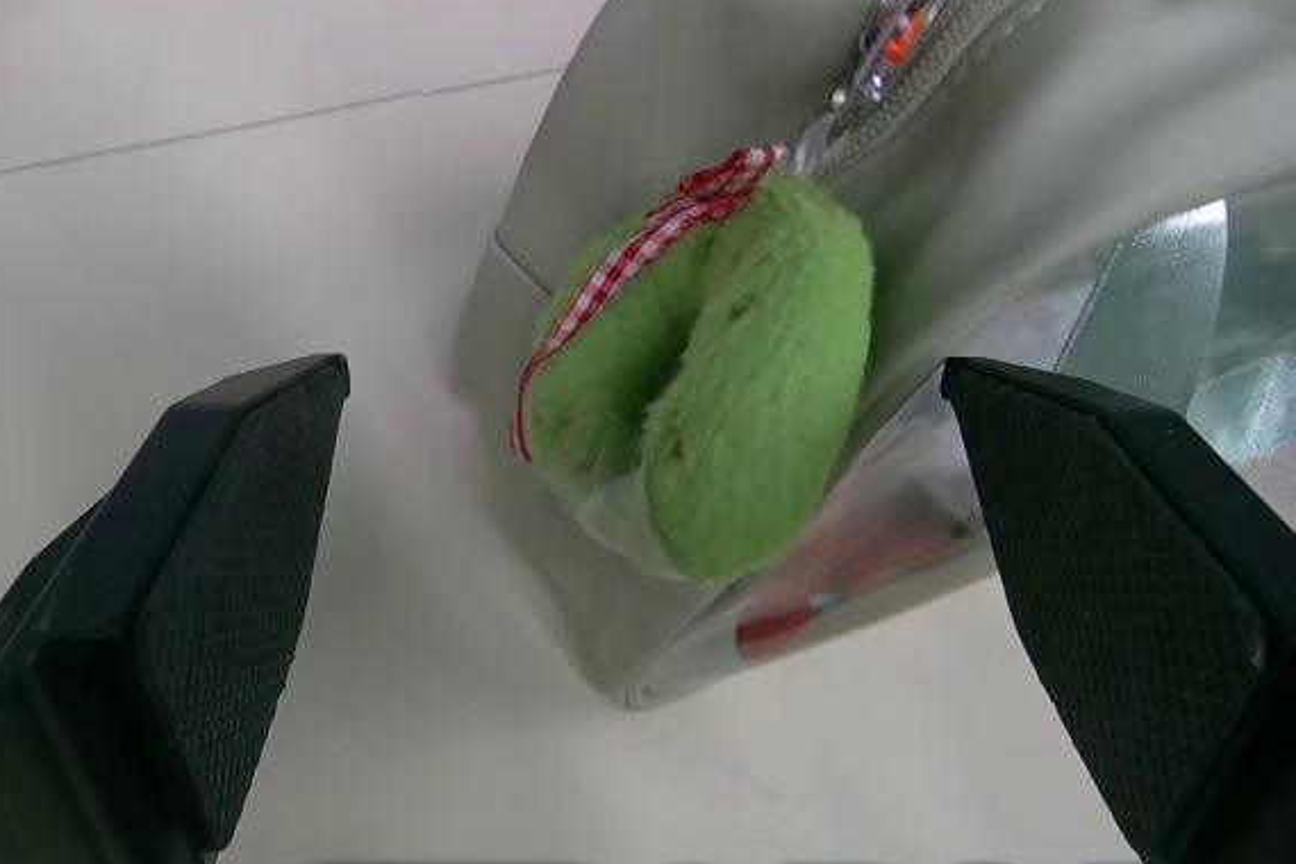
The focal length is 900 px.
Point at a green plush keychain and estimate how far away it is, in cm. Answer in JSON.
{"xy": [692, 378], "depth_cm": 9.9}
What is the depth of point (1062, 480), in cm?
8.1
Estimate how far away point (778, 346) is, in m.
0.096
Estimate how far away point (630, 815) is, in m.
0.185
